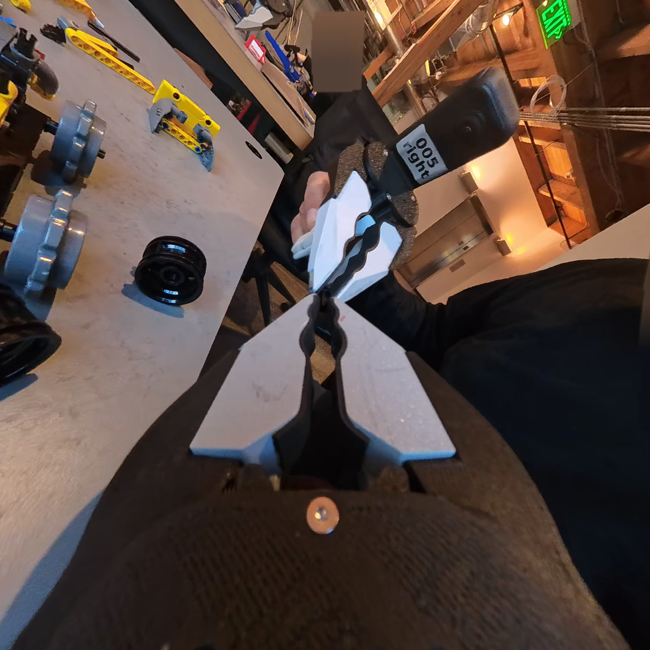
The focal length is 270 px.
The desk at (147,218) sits 0.176 meters from the camera.
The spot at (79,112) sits 0.129 meters from the camera.
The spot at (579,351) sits 0.209 meters from the camera.
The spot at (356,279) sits 0.166 meters from the camera.
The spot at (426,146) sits 0.210 meters from the camera.
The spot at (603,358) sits 0.195 meters from the camera.
